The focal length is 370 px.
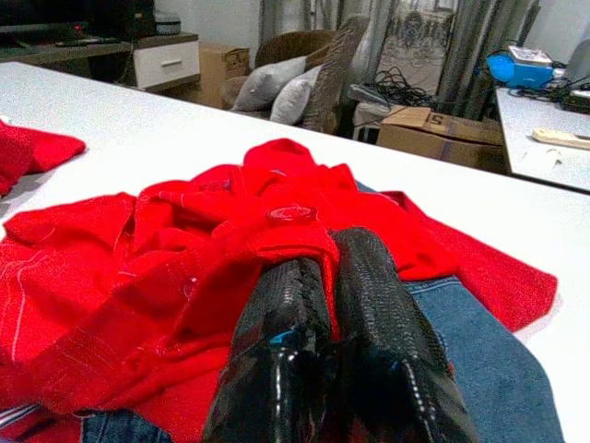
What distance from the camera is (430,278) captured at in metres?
0.317

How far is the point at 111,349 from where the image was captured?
141 millimetres

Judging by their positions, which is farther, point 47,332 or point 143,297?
point 47,332

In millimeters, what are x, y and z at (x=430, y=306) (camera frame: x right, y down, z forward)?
(108, 70, 293)

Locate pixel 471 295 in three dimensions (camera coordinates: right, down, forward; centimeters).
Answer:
(15.3, 6.6, 31.7)

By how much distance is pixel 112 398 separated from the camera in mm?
144

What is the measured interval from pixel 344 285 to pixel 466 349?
23.8 centimetres

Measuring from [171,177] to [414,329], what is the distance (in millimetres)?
534

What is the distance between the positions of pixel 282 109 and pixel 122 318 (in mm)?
1442

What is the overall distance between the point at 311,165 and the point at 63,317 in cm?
41.1

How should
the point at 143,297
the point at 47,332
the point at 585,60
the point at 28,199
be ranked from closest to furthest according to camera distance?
the point at 143,297 < the point at 47,332 < the point at 28,199 < the point at 585,60

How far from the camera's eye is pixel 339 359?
0.205 feet

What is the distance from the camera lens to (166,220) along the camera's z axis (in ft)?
0.847

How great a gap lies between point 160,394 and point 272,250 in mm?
88

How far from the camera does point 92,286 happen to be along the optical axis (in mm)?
222

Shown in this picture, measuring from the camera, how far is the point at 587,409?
28.6 cm

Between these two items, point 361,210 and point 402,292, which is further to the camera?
point 361,210

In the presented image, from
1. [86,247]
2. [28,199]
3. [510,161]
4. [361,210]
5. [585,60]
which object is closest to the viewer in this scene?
[86,247]

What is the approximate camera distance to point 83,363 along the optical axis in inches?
5.92

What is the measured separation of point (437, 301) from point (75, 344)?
0.835ft

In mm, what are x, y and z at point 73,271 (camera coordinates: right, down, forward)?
(-140, 33, 234)

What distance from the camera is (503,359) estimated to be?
0.262 metres

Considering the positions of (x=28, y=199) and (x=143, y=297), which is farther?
(x=28, y=199)
